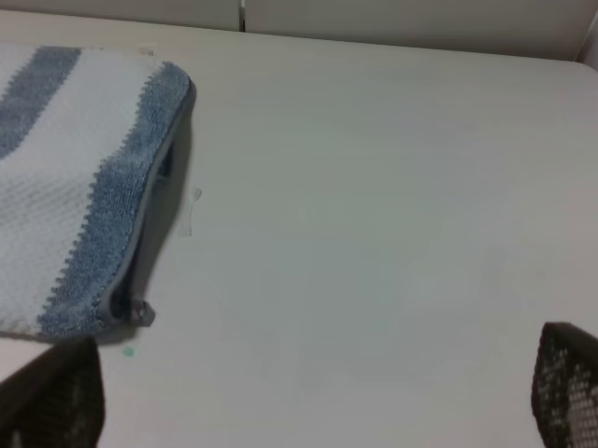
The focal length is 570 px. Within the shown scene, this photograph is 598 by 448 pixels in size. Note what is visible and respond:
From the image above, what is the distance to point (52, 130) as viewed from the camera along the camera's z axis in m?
0.50

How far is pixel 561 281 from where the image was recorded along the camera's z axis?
18.13 inches

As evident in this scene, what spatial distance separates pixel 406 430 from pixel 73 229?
28.2cm

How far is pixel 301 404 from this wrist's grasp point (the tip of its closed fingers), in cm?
27.4

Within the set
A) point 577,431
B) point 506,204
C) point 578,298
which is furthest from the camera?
point 506,204

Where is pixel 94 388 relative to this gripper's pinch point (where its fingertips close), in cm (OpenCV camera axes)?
(-4.7, 0.6, 0.4)

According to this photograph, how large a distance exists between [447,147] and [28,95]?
40.1 cm

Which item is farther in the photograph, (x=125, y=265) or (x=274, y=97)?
(x=274, y=97)

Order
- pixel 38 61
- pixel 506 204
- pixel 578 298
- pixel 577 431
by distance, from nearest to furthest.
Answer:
pixel 577 431 < pixel 578 298 < pixel 506 204 < pixel 38 61

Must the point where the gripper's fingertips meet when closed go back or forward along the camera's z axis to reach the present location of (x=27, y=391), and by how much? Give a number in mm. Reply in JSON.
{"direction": "back", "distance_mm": 24}

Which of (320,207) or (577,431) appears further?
(320,207)

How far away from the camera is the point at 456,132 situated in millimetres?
570

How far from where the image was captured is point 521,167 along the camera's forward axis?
0.54 metres

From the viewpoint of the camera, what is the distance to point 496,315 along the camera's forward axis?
1.425ft

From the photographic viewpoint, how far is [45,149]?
0.48m

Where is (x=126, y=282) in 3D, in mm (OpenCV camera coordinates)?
(-129, 43, 427)

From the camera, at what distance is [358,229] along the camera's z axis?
481 mm

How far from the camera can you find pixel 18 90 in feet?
1.80

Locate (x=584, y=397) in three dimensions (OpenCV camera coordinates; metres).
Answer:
(0.054, 0.033, 0.110)

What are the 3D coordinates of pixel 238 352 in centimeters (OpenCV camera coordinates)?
(-4.3, 9.0, 40.1)

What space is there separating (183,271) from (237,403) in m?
0.12

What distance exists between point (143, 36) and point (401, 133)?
0.31 metres

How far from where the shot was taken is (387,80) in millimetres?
616

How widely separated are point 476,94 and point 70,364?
0.58m

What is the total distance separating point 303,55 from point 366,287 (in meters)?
0.31

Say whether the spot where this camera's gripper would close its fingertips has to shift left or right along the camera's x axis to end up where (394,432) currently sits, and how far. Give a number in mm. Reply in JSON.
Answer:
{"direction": "right", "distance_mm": 59}

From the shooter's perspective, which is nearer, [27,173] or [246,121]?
[27,173]
